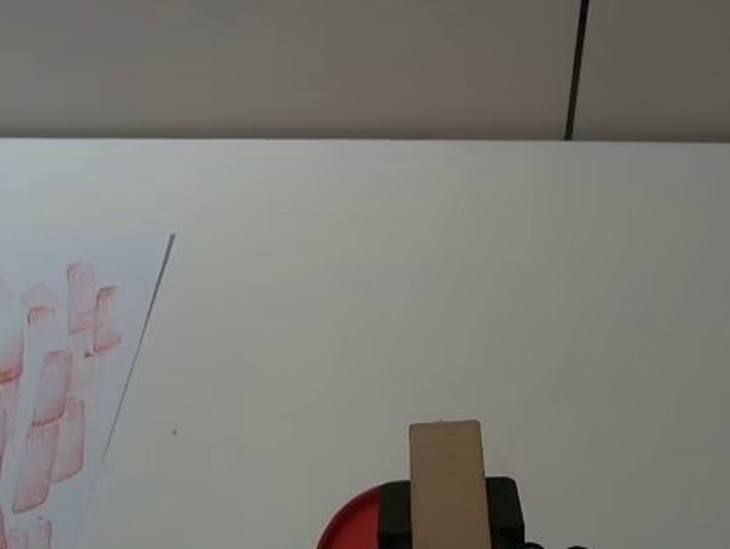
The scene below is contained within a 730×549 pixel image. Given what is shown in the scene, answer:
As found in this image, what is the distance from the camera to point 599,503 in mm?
234

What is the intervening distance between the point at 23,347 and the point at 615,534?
0.864ft

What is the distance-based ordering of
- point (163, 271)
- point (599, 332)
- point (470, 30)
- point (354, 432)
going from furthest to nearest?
point (470, 30) → point (163, 271) → point (599, 332) → point (354, 432)

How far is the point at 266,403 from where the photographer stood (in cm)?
28.3

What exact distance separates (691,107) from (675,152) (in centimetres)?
2.7

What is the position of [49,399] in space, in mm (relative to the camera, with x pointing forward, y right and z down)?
(294, -132, 53)

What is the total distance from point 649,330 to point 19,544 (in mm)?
264

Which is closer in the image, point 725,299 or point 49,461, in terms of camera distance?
point 49,461

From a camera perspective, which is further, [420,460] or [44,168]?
[44,168]

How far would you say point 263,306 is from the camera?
0.32 m

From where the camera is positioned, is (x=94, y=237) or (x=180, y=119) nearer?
(x=94, y=237)

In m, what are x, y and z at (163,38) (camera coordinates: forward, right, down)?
(0.404, -0.113, -0.132)

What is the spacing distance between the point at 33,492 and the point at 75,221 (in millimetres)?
166

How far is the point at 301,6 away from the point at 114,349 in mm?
206

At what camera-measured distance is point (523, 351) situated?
0.29 metres

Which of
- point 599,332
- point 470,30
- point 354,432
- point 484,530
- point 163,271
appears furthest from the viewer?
point 470,30

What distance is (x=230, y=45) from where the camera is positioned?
40.2 centimetres

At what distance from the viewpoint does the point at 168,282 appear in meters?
0.34

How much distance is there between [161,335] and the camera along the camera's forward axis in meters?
0.32

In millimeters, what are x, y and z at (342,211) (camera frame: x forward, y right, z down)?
(370, -11, -33)

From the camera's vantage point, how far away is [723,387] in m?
0.27

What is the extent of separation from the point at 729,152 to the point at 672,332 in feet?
0.49

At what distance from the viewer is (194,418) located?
281 millimetres
